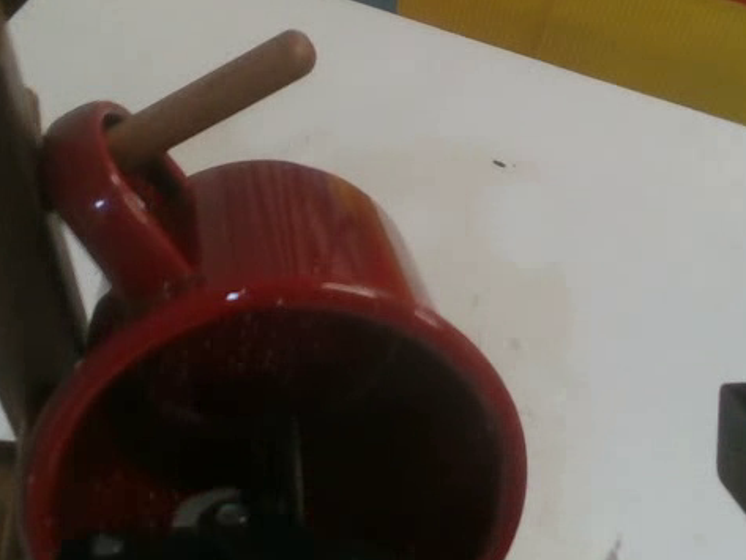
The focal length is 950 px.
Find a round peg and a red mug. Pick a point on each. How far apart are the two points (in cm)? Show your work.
Round peg: at (221, 87), depth ≈ 18.0 cm
Red mug: at (309, 358), depth ≈ 23.6 cm
Difference across the image ≈ 5.9 cm
Depth difference = 23.6 − 18.0 = 5.6 cm
Distance = √(difference across the image² + depth difference²) = √(5.9² + 5.6²) = 8.1 cm
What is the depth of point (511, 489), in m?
0.196
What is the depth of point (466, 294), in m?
0.515
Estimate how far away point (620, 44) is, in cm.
91.3
